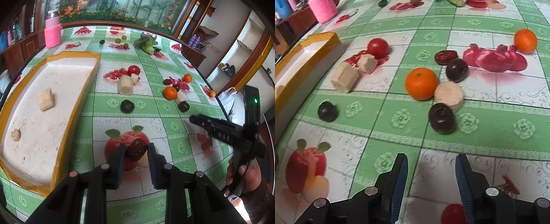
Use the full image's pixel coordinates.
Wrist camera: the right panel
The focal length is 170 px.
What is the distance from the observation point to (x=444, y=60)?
0.205 m

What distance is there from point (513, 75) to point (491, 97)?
0.048 metres

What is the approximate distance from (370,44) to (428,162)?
0.615 feet

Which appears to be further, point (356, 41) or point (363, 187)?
point (356, 41)

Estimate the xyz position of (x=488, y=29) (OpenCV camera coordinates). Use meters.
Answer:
(0.120, -0.135, 0.240)

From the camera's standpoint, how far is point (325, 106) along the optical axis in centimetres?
19.7

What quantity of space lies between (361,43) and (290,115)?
0.179 metres

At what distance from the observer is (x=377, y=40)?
23.5 cm

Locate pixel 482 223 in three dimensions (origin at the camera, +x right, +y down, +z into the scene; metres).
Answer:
(0.031, 0.051, 0.062)

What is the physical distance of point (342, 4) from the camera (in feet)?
1.805

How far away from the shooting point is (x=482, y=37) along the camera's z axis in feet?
0.759

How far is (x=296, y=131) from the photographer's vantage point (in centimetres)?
21.3

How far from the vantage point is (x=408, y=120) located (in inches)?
7.03

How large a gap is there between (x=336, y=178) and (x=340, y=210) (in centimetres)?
10.2

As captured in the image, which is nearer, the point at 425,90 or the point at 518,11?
the point at 425,90

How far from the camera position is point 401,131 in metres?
0.173

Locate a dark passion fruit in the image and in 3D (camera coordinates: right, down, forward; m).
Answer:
(443, 117), at (0.026, 0.005, 0.147)

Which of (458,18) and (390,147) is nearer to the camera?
(390,147)

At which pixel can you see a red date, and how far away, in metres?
(445,56), 0.203 metres
